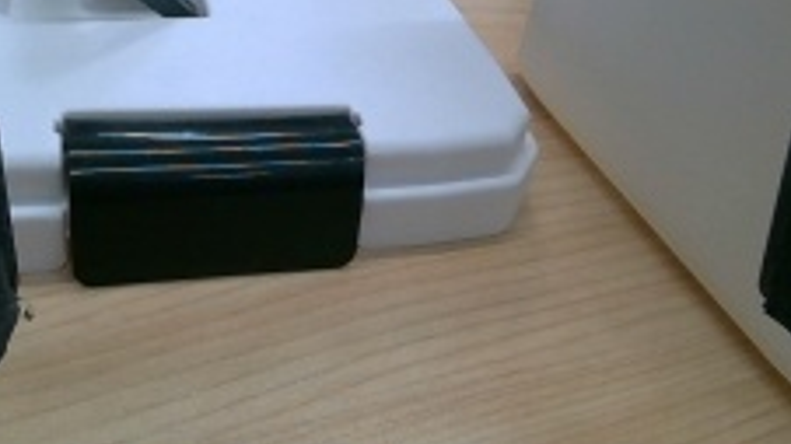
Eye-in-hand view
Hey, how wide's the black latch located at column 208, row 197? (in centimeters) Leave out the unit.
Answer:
3.7
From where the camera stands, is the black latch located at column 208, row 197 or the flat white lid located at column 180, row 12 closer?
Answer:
black latch
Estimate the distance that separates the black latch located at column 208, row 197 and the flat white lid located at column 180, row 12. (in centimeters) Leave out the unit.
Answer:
6.8
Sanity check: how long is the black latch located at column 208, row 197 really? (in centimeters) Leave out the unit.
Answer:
6.5
